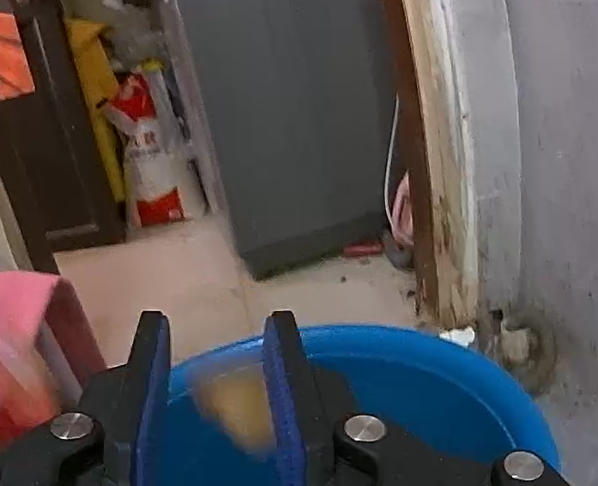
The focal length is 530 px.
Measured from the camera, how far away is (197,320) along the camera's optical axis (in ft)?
3.742

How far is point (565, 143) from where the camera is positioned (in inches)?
26.16

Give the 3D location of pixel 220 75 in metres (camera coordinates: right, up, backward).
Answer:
(-0.152, 0.334, -1.009)

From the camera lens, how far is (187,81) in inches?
45.92

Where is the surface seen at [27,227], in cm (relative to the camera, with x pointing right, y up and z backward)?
(-43.4, 1.9, -77.1)

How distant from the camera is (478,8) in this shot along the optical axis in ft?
2.253

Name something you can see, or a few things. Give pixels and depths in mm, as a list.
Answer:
- tan scrap (236,403): 132 mm
- grey fridge (274,81): 1045 mm

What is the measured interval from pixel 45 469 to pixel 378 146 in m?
1.141

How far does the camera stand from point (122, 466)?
0.075 metres

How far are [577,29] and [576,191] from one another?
222 mm

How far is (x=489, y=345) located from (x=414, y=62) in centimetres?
47.7

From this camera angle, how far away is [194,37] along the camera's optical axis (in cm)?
96.3

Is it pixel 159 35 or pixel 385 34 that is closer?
pixel 385 34

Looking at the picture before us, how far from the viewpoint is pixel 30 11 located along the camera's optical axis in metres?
1.218

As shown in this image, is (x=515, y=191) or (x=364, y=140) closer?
(x=515, y=191)

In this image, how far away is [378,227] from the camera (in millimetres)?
1242

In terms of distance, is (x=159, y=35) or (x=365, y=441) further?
(x=159, y=35)

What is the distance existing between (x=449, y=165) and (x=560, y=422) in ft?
1.436
